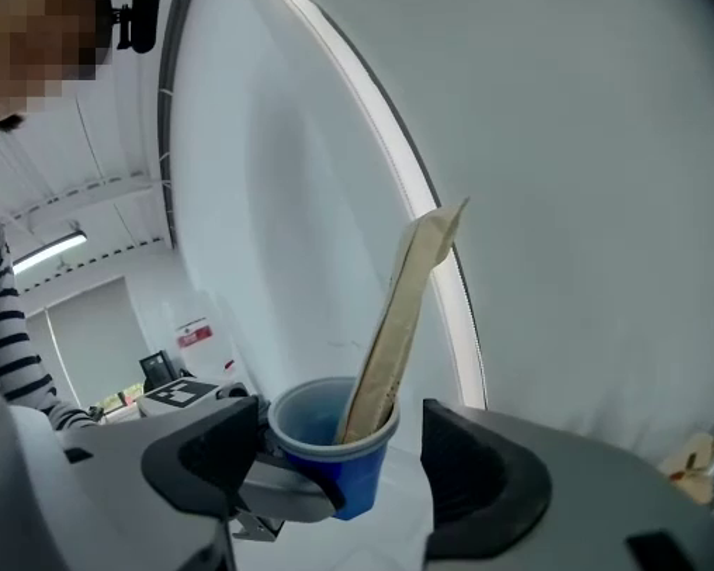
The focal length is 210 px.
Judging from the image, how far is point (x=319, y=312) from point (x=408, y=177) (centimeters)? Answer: 25.5 centimeters.
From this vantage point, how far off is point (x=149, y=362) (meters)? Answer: 2.004 meters.
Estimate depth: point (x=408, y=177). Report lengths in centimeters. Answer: 30.4 centimeters.
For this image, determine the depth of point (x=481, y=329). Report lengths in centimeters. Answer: 31.9 centimeters.
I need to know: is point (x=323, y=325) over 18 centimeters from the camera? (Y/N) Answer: Y.
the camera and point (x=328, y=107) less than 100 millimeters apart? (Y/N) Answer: N.
